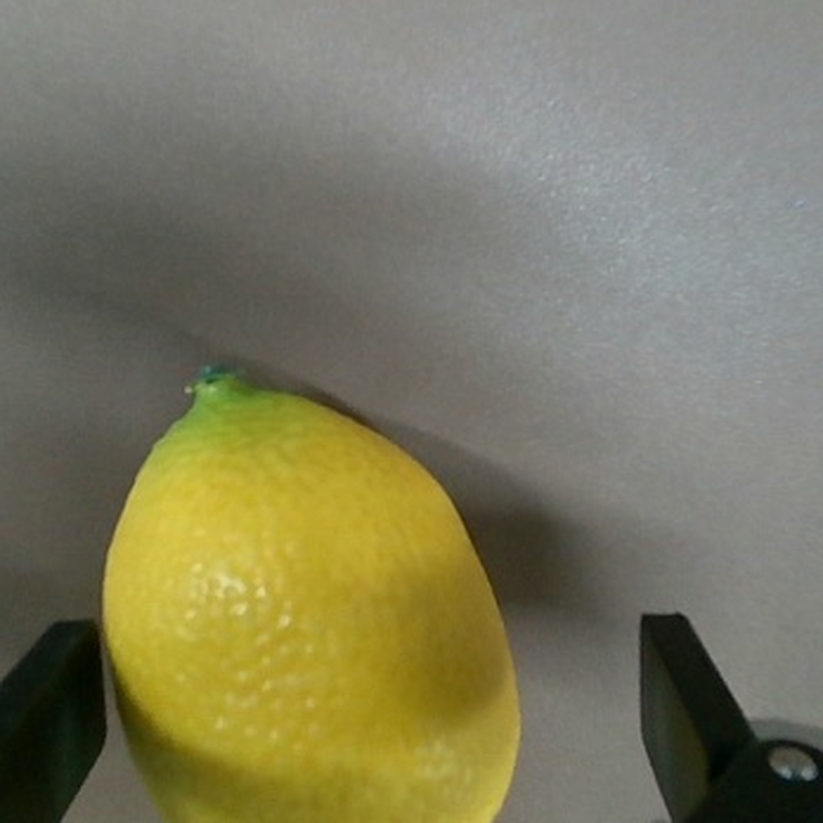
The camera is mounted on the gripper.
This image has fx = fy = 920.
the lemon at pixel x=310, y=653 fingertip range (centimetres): 4
